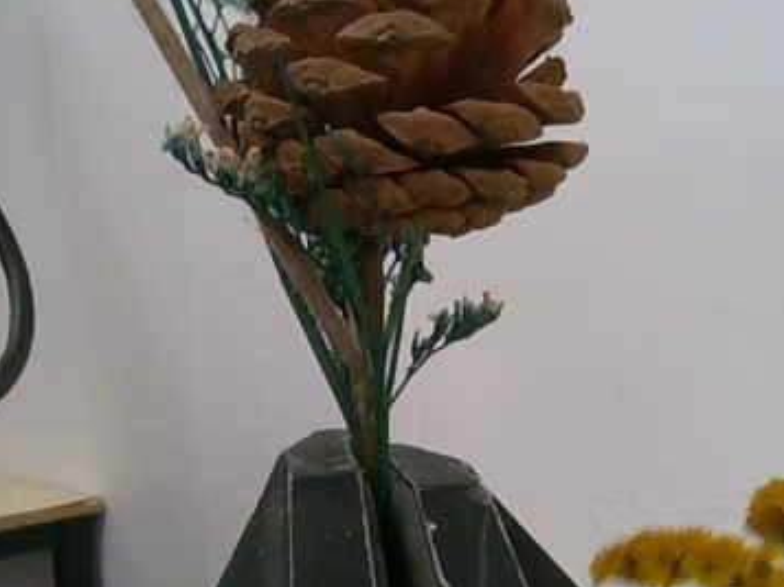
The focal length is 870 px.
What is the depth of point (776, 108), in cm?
59.7
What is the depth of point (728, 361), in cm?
63.7
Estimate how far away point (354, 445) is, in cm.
9.2
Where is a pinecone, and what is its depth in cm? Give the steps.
Location: (407, 5)
Endpoints: (232, 51), (559, 41)
Span in the image = √((559 − 232)² + (51 − 41)²) = 327 px
True span ≈ 3.6 cm
Depth = focal length × true span / span in the image = 870 × 3.6 / 327 = 9.6 cm
